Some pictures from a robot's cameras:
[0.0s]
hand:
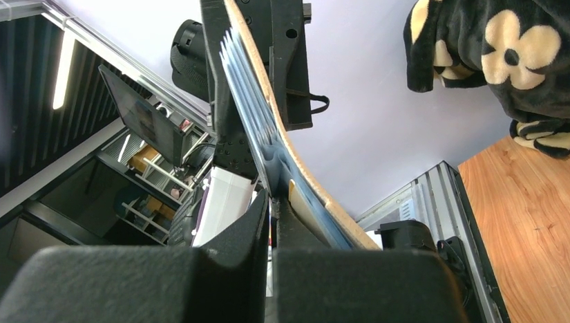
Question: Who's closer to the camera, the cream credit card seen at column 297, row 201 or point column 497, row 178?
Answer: The cream credit card seen at column 297, row 201 is closer to the camera.

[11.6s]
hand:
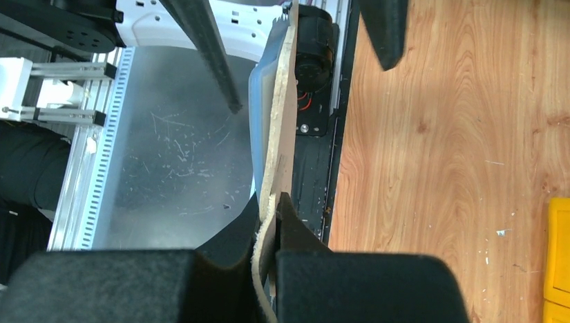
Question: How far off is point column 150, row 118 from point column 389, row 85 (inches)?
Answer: They're about 18.4 in apart.

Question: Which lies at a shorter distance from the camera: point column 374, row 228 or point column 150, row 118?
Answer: It looks like point column 374, row 228 is nearer.

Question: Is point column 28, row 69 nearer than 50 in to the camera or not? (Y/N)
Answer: Y.

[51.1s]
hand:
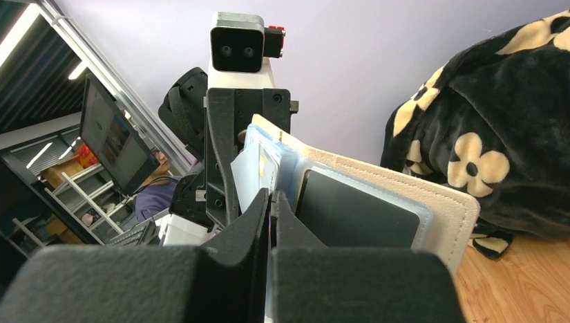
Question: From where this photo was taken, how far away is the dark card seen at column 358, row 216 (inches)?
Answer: It's roughly 4.7 in from the lens.

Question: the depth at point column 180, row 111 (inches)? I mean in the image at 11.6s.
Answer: The camera is 23.2 in from point column 180, row 111.

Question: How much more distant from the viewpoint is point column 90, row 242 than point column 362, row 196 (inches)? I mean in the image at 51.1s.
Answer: Point column 90, row 242 is 144.2 in farther back.

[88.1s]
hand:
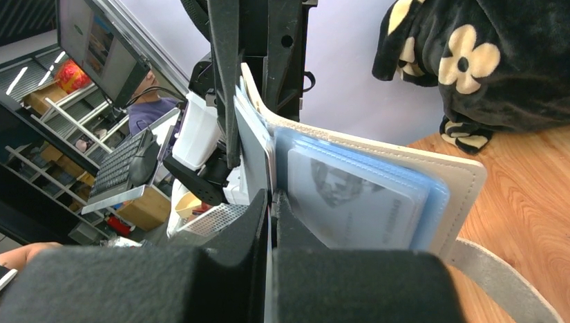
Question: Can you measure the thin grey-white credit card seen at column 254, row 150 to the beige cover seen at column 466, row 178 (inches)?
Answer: I get 3.6 in.

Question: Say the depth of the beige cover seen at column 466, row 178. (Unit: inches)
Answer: The depth is 4.0 in.

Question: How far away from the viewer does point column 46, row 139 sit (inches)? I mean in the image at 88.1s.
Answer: Approximately 147.2 in.

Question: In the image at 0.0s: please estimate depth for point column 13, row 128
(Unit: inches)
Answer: 110.4 in from the camera.

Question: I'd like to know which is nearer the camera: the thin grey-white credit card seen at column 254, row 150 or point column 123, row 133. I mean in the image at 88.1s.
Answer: Pretty sure it's the thin grey-white credit card seen at column 254, row 150.

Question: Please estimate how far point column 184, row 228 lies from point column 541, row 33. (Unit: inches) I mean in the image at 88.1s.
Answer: I'd say 37.7 in.

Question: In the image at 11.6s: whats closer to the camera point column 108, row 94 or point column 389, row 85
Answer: Looks like point column 389, row 85.

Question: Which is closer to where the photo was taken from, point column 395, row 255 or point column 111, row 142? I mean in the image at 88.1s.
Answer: Point column 395, row 255 is the nearer one.

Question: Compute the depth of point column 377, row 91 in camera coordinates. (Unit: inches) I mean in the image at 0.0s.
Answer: Around 23.5 in.

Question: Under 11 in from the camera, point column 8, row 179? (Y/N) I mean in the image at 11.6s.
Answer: N.

